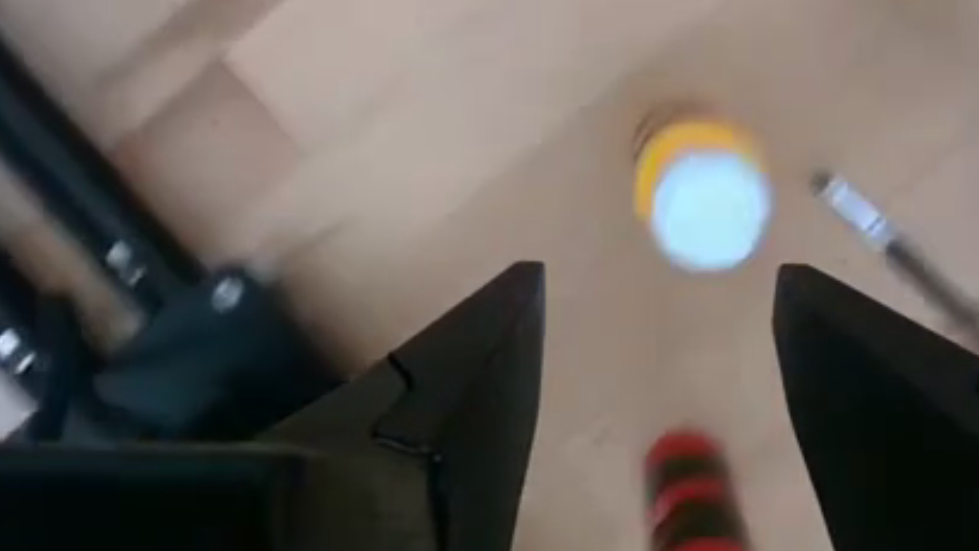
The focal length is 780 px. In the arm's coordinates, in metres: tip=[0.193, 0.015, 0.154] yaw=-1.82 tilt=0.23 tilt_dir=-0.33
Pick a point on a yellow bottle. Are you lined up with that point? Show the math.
Yellow bottle: pixel (704, 192)
Where the gripper would land: (608, 157)
Error right in the picture ≈ 0.018 m
Error up in the picture ≈ 0.003 m
Picture right, in the arm's axes = (cos(yaw), sin(yaw)) = (cos(-1.82), sin(-1.82)) = (-0.247, -0.969)
Picture up, in the arm's axes = (-sin(yaw), cos(yaw)) = (0.969, -0.247)
Move = error right × picture right + error up × picture up = 0.018 × (-0.247, -0.969) + 0.003 × (0.969, -0.247) = (-0.002, -0.018) m
Goal = tip + move = (0.193, 0.015) + (-0.002, -0.018) = (0.191, -0.003) m
Distance to move = √((-0.002)² + (-0.018)²) = 0.018 m
Lined up (within 0.02 m)? 0.018 < 0.02, so yes
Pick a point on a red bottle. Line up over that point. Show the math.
Red bottle: pixel (692, 501)
Where the gripper would land: (608, 157)
Error right in the picture ≈ 0.027 m
Error up in the picture ≈ -0.109 m
Picture right, in the arm's axes = (cos(yaw), sin(yaw)) = (cos(-1.82), sin(-1.82)) = (-0.247, -0.969)
Picture up, in the arm's axes = (-sin(yaw), cos(yaw)) = (0.969, -0.247)
Move = error right × picture right + error up × picture up = 0.027 × (-0.247, -0.969) + (-0.109) × (0.969, -0.247) = (-0.112, 0.001) m
Goal = tip + move = (0.193, 0.015) + (-0.112, 0.001) = (0.081, 0.016) m
Distance to move = √((-0.112)² + 0.001²) = 0.112 m
Lined up before moving (within 0.02 m)? 0.112 ≥ 0.02, so no
